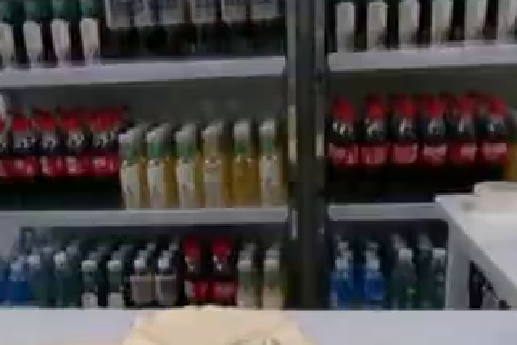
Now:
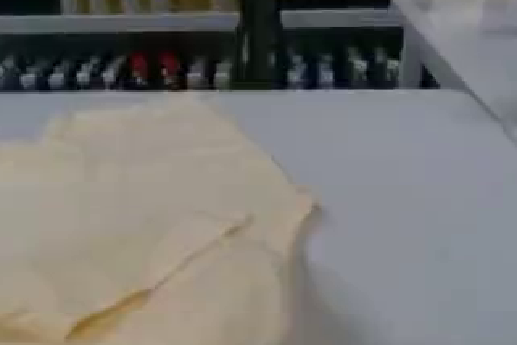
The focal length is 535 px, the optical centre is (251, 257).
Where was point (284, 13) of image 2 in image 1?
[331, 207]
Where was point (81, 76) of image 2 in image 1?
[138, 263]
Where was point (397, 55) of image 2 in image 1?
[442, 245]
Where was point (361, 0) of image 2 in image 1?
[406, 194]
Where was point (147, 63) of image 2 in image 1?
[200, 252]
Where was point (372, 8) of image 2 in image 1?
[417, 202]
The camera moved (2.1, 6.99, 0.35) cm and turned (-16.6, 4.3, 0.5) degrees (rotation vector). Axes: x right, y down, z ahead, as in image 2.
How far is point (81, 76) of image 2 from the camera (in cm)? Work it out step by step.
Same point in image 1: (138, 263)
Lens distortion: small
Corrected for the turn = (138, 263) rotated by (16.6, -4.3, -0.5) degrees = (89, 104)
Disparity in y = 104 - 76 = 28 px
Pixels from centre = 104 - 257 = -153 px
Depth = (focal length * move down - pixels from centre * move ahead) / disparity = (535 * 6.99 - (-153) * 0.35) / 28 = (3739.65 - (-53.55)) / 28 = 3793.2 / 28 = 135.5 cm
